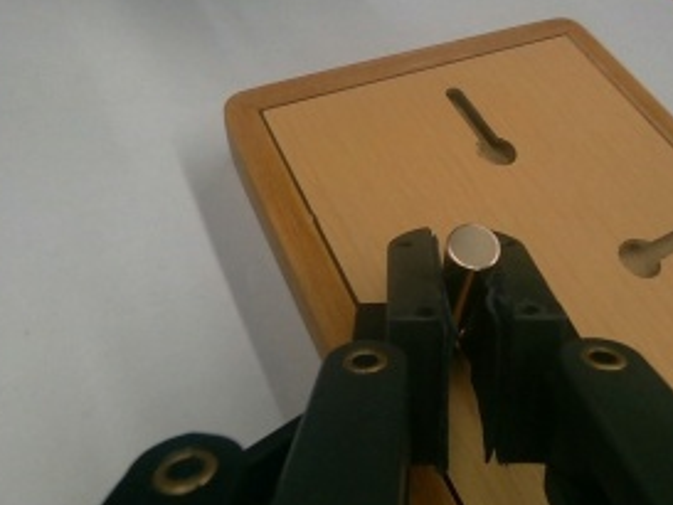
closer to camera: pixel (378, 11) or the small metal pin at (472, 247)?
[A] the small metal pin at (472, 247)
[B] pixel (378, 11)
A
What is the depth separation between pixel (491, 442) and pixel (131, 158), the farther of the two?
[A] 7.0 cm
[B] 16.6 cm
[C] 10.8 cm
A
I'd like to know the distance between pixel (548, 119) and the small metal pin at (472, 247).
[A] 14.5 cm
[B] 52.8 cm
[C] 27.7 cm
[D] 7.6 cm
D
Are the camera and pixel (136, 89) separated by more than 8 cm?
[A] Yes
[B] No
A
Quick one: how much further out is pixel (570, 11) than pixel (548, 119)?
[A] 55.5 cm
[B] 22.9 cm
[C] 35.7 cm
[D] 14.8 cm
D
